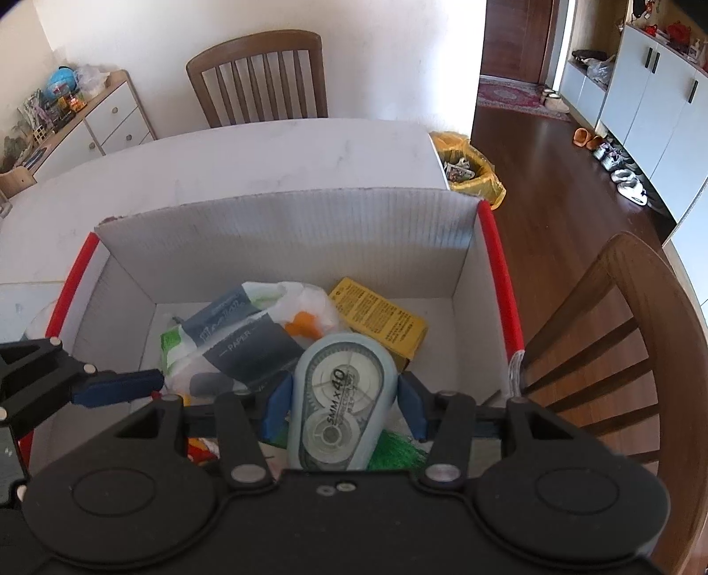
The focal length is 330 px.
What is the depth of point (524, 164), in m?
1.530
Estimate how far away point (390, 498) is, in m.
0.051
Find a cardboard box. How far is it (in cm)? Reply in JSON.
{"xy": [426, 250], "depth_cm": 21.3}
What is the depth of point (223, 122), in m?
1.020
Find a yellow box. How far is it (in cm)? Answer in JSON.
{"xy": [370, 314], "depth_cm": 22.2}
